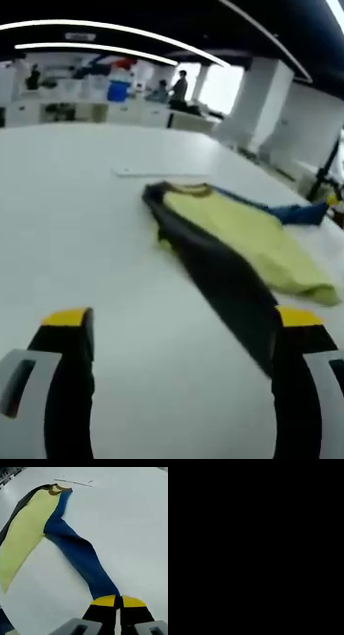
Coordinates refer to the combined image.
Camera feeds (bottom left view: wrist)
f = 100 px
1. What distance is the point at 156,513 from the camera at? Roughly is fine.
approx. 25 centimetres
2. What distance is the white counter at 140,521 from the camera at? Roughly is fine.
approx. 24 centimetres
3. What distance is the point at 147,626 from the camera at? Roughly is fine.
approx. 4 centimetres
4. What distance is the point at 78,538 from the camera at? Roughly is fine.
approx. 23 centimetres
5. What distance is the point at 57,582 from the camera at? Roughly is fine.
approx. 22 centimetres
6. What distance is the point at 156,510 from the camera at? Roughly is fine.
approx. 25 centimetres
